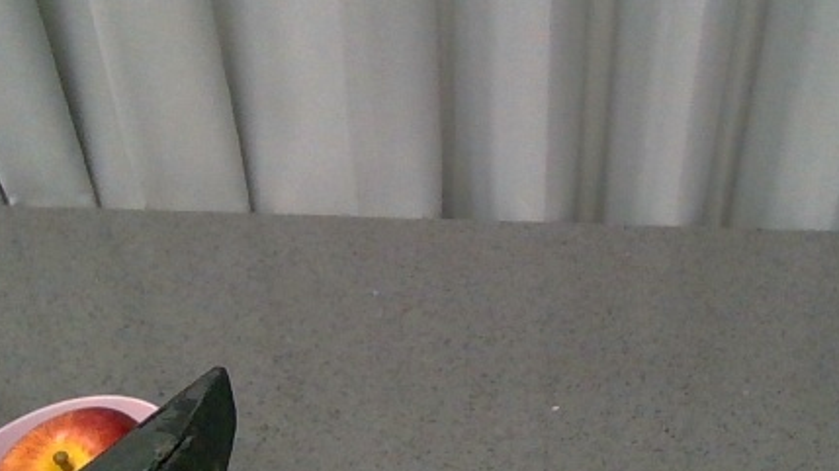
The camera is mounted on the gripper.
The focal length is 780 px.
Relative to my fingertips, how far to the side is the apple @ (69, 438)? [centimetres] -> Left 20.2 cm
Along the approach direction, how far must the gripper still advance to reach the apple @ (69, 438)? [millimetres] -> ~188 mm
